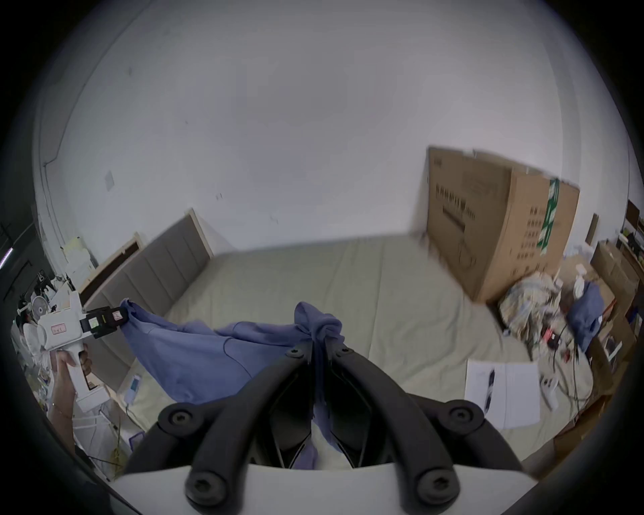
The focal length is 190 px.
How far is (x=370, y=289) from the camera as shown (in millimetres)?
790

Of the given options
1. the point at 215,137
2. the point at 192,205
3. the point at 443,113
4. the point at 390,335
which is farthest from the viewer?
the point at 192,205

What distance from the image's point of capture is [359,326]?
637 mm

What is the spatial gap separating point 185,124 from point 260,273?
1.034m

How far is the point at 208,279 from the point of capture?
1.067 meters

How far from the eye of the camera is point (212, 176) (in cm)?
94.2

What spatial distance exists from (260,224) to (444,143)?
3.812 ft

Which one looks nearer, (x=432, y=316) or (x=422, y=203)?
(x=432, y=316)

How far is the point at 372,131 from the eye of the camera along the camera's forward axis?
792 millimetres

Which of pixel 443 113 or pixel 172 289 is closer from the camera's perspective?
pixel 443 113

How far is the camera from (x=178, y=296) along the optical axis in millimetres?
985

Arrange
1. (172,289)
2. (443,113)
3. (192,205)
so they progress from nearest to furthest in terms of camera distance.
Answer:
1. (443,113)
2. (172,289)
3. (192,205)

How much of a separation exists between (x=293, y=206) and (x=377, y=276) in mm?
584

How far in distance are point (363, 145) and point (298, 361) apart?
0.998 m

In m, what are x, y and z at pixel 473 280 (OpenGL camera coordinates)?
(0.587, -0.087, -0.588)

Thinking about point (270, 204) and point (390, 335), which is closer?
point (390, 335)

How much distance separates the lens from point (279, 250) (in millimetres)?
1224

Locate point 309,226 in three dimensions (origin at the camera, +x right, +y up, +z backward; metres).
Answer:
(-0.075, 0.183, -1.093)

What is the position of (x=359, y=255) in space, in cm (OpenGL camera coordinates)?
(20.3, 1.3, -102.9)

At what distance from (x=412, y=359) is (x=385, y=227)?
0.765m

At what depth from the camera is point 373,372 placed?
69 millimetres

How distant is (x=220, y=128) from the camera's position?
0.790 metres

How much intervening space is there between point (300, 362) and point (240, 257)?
50.37 inches
